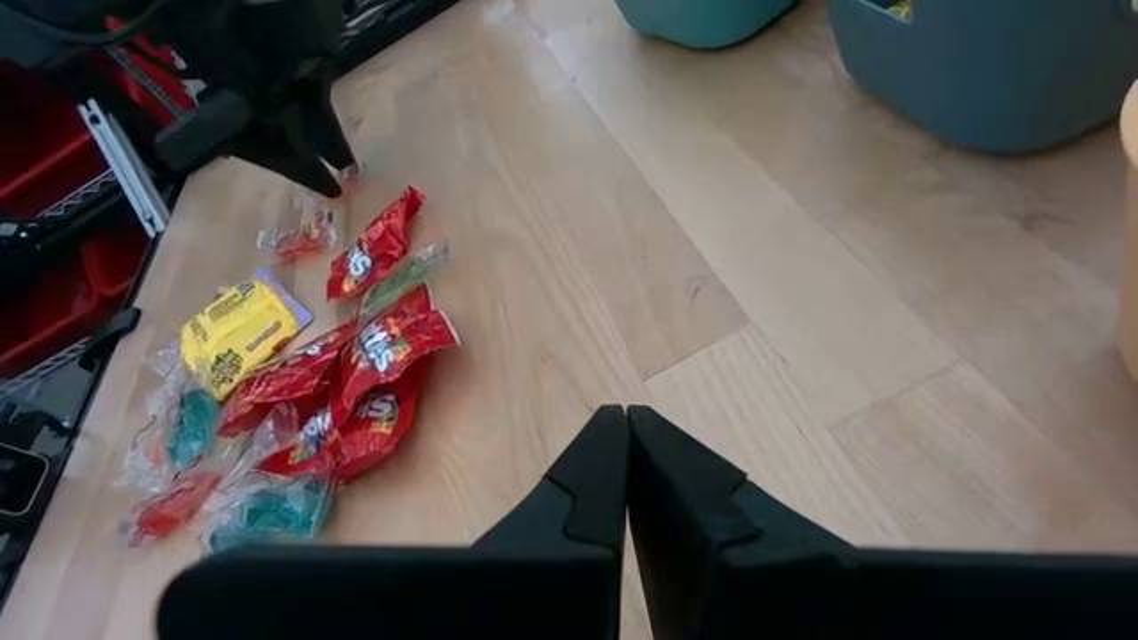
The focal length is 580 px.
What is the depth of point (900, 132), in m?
0.25
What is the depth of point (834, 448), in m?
0.18
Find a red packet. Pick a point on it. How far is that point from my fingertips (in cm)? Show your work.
Where the fingertips would meet: at (629, 423), depth: about 10.9 cm
Red packet: at (365, 264), depth: about 35.4 cm
Ahead = object depth - fingertip depth = 35.4 - 10.9 = 24.5 cm
Right of the fingertips: about -13.9 cm
Down from the fingertips: about -5.6 cm
Distance = sqrt(ahead^2 + right^2 + down^2) = sqrt(24.5^2 + (-13.9)^2 + (-5.6)^2) = 28.7 cm
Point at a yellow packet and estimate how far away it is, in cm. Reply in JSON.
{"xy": [251, 320], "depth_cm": 36.2}
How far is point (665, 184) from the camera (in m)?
0.29
